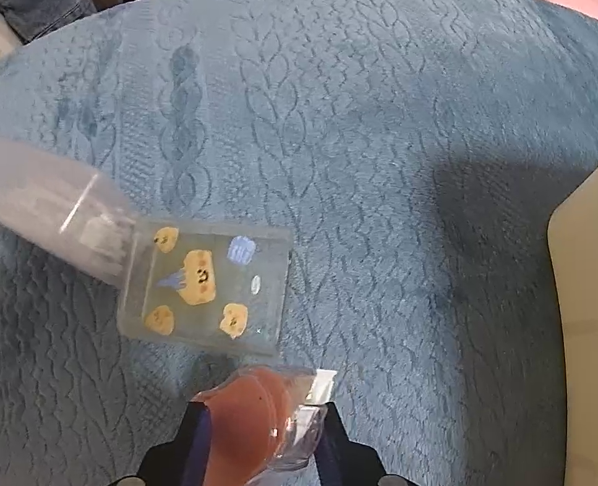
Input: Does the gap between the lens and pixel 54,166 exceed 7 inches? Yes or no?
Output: No
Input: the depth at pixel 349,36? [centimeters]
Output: 20.4 centimeters
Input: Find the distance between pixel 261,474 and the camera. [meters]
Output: 0.099 meters
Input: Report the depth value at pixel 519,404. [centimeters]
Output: 13.9 centimeters
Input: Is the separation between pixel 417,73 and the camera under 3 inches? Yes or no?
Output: No
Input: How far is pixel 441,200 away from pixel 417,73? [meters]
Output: 0.080 meters
